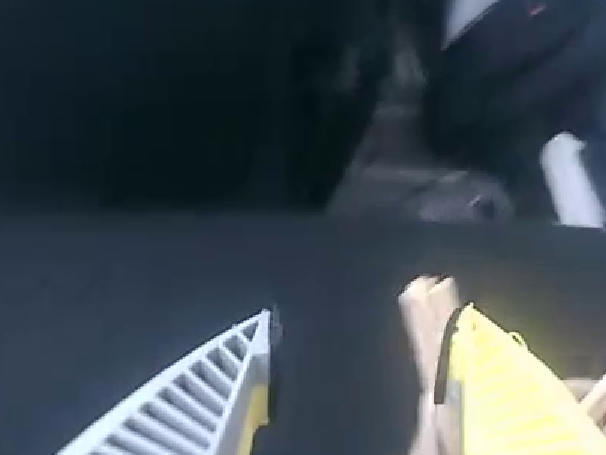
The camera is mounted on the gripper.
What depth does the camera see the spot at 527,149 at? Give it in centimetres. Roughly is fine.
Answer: roughly 141 cm
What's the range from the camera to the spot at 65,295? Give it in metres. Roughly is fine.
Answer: roughly 0.48 m
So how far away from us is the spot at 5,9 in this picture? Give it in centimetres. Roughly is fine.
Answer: roughly 65 cm
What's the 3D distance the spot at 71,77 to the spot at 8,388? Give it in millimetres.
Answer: roughly 372 mm
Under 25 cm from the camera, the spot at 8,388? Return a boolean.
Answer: false
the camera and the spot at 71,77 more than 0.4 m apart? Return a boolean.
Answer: true
